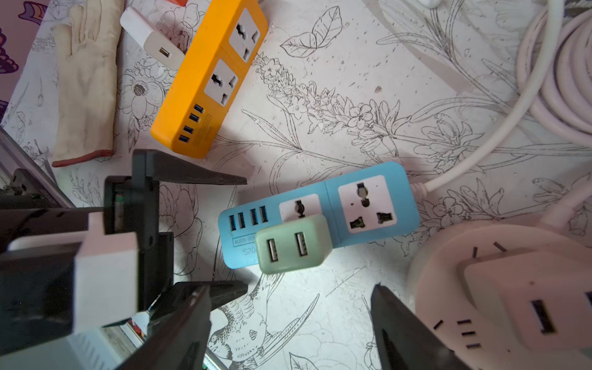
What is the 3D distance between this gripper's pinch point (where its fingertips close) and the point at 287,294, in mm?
110

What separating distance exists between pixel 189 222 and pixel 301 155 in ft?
0.480

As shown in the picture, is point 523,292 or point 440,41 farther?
point 440,41

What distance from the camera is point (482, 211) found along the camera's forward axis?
0.155 m

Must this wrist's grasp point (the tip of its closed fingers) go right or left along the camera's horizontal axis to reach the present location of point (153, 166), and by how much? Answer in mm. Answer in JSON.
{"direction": "left", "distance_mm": 104}

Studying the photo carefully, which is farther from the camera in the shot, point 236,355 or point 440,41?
point 236,355

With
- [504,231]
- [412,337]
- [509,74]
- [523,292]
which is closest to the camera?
[412,337]

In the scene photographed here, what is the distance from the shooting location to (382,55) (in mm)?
189

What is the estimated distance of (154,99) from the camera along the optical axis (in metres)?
0.278

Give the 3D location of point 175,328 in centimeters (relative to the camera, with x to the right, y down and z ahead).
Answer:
(-3.9, 4.7, 7.1)

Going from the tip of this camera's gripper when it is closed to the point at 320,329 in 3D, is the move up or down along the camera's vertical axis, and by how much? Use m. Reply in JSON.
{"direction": "down", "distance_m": 0.071}

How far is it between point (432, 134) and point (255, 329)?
228mm

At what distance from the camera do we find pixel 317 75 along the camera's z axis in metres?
0.207

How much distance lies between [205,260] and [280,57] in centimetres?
22.0

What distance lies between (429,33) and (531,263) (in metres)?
0.174

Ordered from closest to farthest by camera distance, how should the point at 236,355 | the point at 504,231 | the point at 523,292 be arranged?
the point at 523,292
the point at 504,231
the point at 236,355

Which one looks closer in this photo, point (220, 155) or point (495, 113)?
point (495, 113)

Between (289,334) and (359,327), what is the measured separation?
0.064m

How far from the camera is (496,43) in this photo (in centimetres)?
16.3

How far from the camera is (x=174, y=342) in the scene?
6.9 cm

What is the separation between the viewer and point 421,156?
0.562 feet

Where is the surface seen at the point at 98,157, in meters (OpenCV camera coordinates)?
(-0.266, -0.031, 0.288)

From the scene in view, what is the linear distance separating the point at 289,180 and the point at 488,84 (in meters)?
0.176

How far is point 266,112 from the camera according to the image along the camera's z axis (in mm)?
221

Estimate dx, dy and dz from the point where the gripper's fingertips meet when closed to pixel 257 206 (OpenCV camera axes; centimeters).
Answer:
(-2.9, -3.0, 8.6)

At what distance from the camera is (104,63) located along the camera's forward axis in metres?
0.290

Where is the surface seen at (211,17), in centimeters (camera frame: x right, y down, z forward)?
(-7.3, -14.2, 19.4)
